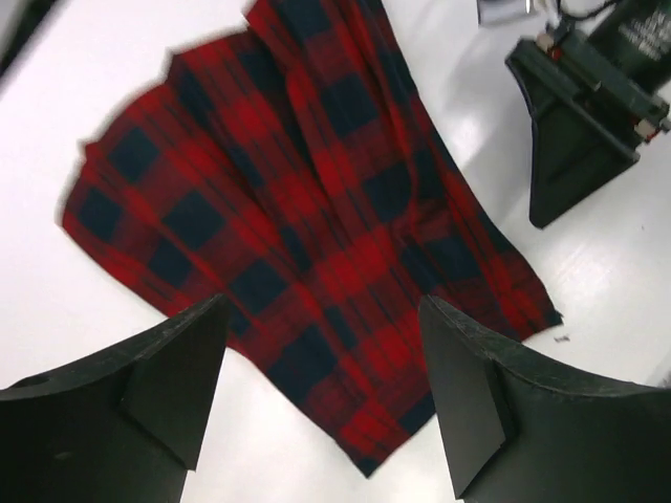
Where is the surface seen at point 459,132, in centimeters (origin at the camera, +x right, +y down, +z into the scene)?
(10.7, -11.0, 36.0)

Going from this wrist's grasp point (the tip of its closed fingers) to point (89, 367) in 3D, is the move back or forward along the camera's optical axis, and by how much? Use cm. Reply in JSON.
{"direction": "back", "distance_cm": 6.6}

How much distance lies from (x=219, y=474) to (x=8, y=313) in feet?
0.883

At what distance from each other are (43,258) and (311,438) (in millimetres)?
321

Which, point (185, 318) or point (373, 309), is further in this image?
point (373, 309)

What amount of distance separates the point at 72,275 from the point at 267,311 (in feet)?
0.689

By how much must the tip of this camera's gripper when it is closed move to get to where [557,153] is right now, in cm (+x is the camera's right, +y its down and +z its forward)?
(14.6, -8.3, 11.2)

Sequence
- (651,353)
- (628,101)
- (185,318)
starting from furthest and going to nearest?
(651,353)
(628,101)
(185,318)

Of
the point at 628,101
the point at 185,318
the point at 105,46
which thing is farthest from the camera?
the point at 105,46

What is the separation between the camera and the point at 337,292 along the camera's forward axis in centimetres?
35.1

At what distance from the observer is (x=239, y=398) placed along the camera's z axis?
376 millimetres

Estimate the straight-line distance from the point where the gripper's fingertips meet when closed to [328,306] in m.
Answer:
0.207

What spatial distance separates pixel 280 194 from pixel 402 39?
0.180 meters

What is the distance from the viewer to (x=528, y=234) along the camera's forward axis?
349 millimetres

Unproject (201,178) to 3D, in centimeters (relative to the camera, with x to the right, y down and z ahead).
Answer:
(-12.0, -6.9, 35.8)

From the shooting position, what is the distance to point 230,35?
14.26 inches

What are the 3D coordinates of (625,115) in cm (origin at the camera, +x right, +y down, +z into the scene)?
(16.5, -8.1, 23.3)

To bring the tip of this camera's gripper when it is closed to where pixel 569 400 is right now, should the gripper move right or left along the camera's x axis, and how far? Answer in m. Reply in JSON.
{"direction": "right", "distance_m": 0.036}

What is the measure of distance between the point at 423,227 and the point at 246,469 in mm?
270

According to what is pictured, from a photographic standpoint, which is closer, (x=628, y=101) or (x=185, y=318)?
(x=185, y=318)

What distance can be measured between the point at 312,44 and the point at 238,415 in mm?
333

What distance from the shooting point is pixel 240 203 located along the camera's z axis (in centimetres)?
35.9

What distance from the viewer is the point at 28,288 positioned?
410 mm

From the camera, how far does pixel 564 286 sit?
1.127 feet

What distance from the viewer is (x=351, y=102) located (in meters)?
0.347

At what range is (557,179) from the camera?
0.881ft

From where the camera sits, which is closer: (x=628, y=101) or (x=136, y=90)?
(x=628, y=101)
